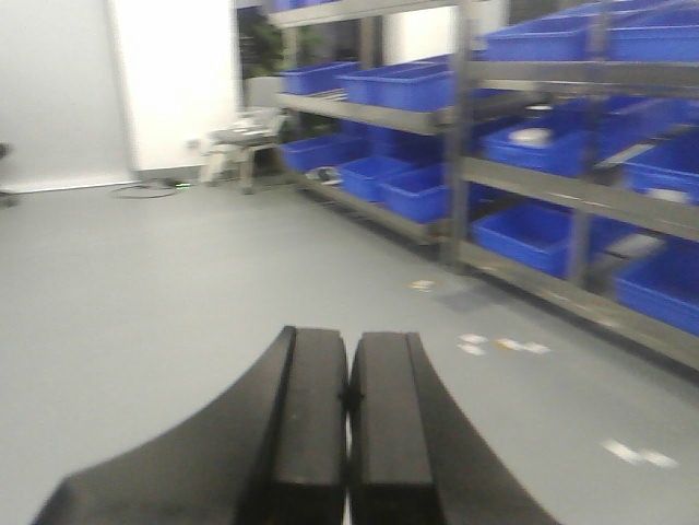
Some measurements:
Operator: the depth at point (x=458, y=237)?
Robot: Approximately 97.3 in.
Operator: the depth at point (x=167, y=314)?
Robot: Approximately 83.0 in.
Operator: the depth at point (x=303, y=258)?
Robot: Approximately 104.7 in.
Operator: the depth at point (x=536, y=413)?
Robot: Approximately 62.9 in.
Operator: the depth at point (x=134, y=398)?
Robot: Approximately 63.8 in.
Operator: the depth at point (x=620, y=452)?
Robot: Approximately 57.0 in.
